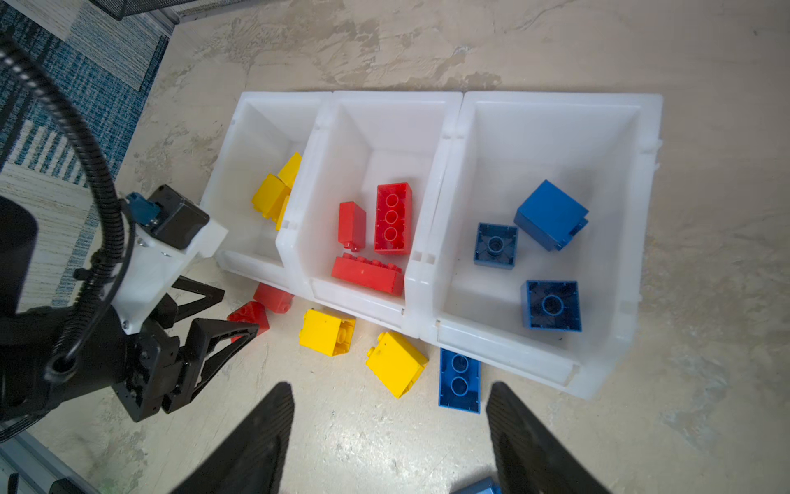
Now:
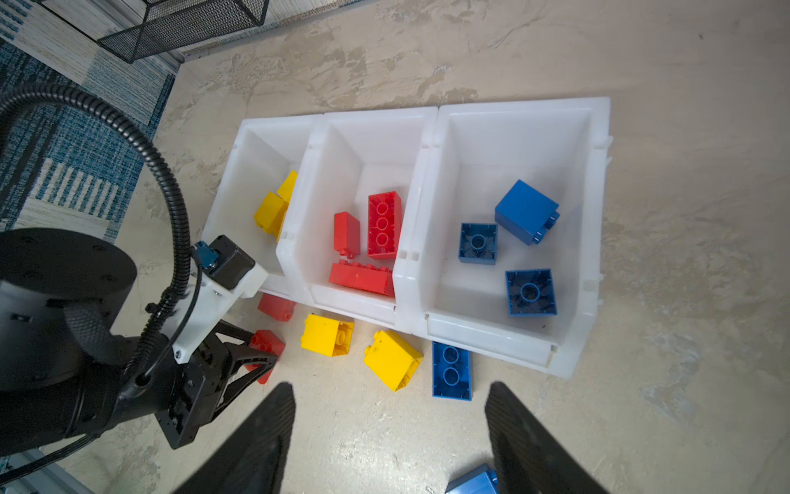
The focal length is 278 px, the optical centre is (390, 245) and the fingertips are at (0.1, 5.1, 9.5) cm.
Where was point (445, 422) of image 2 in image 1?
[449, 431]
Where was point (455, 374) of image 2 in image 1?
[464, 384]
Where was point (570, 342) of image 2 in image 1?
[596, 364]
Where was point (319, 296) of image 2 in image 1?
[321, 291]
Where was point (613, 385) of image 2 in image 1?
[631, 407]
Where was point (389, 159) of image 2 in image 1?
[402, 147]
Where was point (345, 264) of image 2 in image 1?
[350, 258]
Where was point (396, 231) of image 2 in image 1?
[406, 227]
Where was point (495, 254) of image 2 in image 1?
[513, 259]
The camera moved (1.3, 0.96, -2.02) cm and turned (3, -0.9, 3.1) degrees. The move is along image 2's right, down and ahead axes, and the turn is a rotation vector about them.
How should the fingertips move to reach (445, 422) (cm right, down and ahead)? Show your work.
In image 1: (449, 431)
Lens distortion: small
Without the rotation = (449, 431) rotated by (-3, 0.9, -3.1) degrees = (467, 450)
Disparity in y = 450 - 422 = 28 px
Pixels from centre = 450 - 245 = 205 px
Depth = (focal length * move down - pixels from centre * move ahead) / disparity = (278 * 0.96 - 205 * (-2.02)) / 28 = (266.88 - (-414.1)) / 28 = 680.98 / 28 = 24.3 cm
Right of the camera: about 4.8 cm
Down from the camera: about 14.5 cm
Offset = (right, down, depth) - fingertips = (4.8, 14.5, 24.3) - (0.1, 5.1, 9.5) = (4.7, 9.4, 14.8) cm
Between the fingers? no
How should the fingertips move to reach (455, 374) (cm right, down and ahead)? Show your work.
In image 1: (464, 384)
Lens distortion: small
Without the rotation = (464, 384) rotated by (-3, 0.9, -3.1) degrees = (479, 399)
Disparity in y = 399 - 374 = 25 px
Pixels from centre = 399 - 245 = 154 px
Depth = (focal length * move down - pixels from centre * move ahead) / disparity = (278 * 0.96 - 154 * (-2.02)) / 25 = (266.88 - (-311.08)) / 25 = 577.96 / 25 = 23.1 cm
Right of the camera: about 5.4 cm
Down from the camera: about 10.0 cm
Offset = (right, down, depth) - fingertips = (5.4, 10.0, 23.1) - (0.1, 5.1, 9.5) = (5.3, 4.9, 13.6) cm
Between the fingers? no
